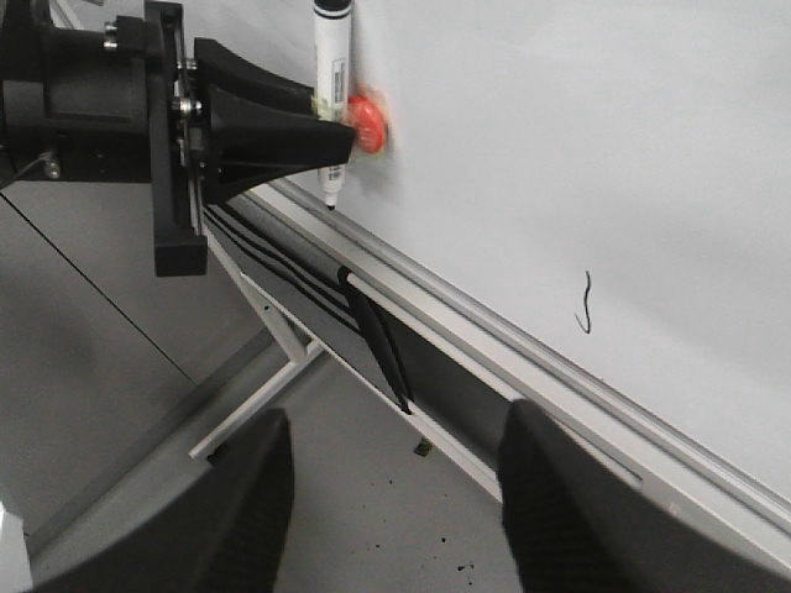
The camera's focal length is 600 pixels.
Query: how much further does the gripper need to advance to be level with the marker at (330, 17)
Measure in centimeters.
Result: 17.5 centimeters forward.
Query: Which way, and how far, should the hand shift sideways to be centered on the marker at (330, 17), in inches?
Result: About 1.1 inches left, I think.
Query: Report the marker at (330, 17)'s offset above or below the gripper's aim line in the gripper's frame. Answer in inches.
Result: Move the gripper 3.4 inches up.
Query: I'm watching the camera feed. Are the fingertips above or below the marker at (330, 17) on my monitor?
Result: The fingertips appear below the marker at (330, 17) in the picture.
